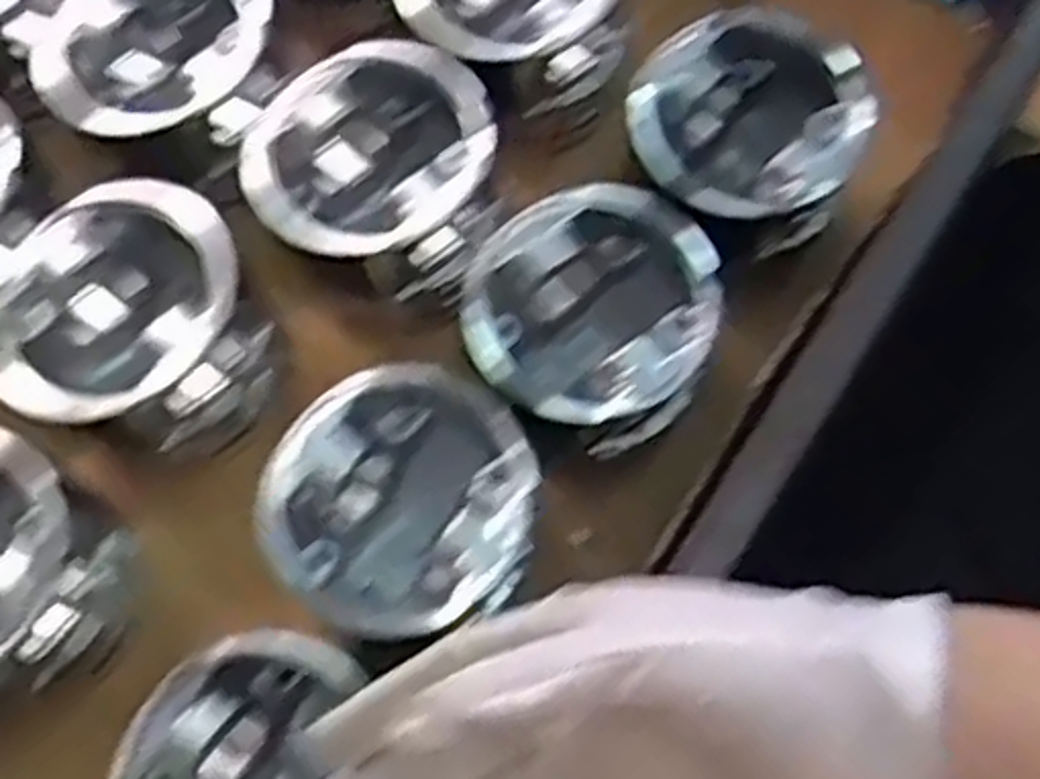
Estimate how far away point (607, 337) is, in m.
0.550
